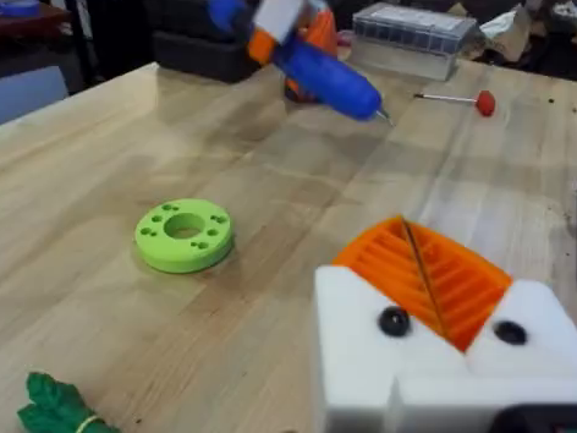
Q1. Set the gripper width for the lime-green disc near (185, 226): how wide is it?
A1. ~85 mm

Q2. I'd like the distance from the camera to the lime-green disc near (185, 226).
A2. ~433 mm

